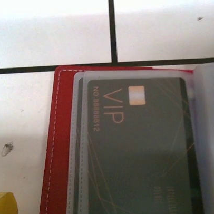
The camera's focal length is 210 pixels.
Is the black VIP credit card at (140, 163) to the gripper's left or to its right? Right!
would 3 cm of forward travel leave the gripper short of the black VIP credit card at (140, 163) Nope.
